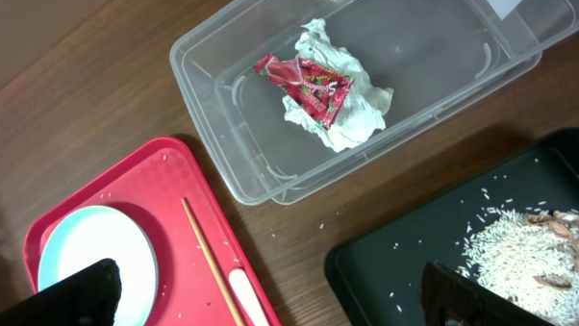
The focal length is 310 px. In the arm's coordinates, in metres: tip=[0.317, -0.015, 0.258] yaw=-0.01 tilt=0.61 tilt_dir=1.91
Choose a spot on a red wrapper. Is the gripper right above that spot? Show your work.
Red wrapper: pixel (317, 87)
Spot straight below the gripper: (325, 224)
Error right in the picture: about -0.001 m
Error up in the picture: about 0.142 m
Picture right, in the arm's axes = (cos(yaw), sin(yaw)) = (cos(-0.01), sin(-0.01)) = (1.000, -0.010)
Picture up, in the arm's axes = (-sin(yaw), cos(yaw)) = (0.010, 1.000)
Move = error right * picture right + error up * picture up = -0.001 * (1.000, -0.010) + 0.142 * (0.010, 1.000) = (0.000, 0.142) m
Goal = tip + move = (0.317, -0.015) + (0.000, 0.142) = (0.317, 0.127) m
Length of the move = sqrt(0.000^2 + 0.142^2) = 0.142 m
Lined up (within 0.02 m)? 0.142 >= 0.02, so no
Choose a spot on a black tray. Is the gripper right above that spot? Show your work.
Black tray: pixel (373, 270)
Spot straight below the gripper: (325, 224)
Error right in the picture: about 0.050 m
Error up in the picture: about -0.047 m
Picture right, in the arm's axes = (cos(yaw), sin(yaw)) = (cos(-0.01), sin(-0.01)) = (1.000, -0.010)
Picture up, in the arm's axes = (-sin(yaw), cos(yaw)) = (0.010, 1.000)
Move = error right * picture right + error up * picture up = 0.050 * (1.000, -0.010) + (-0.047) * (0.010, 1.000) = (0.050, -0.048) m
Goal = tip + move = (0.317, -0.015) + (0.050, -0.048) = (0.367, -0.063) m
Length of the move = sqrt(0.050^2 + (-0.048)^2) = 0.069 m
Lined up (within 0.02 m)? 0.069 >= 0.02, so no
